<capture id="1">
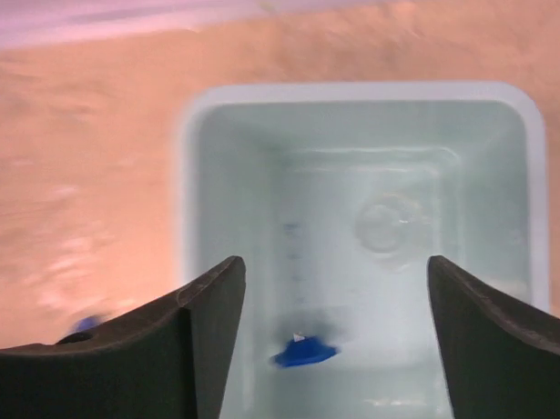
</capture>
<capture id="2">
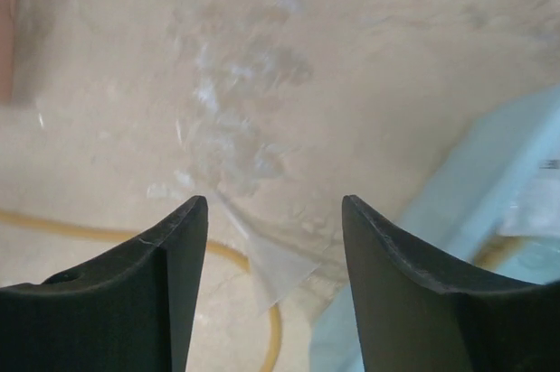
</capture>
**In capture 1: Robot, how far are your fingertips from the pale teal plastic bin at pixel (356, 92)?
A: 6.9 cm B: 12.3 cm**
B: 12.3 cm

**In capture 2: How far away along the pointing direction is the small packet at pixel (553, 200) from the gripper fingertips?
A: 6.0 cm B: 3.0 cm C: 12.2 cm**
A: 6.0 cm

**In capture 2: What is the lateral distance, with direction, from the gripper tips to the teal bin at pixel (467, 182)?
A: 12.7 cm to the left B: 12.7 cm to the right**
B: 12.7 cm to the right

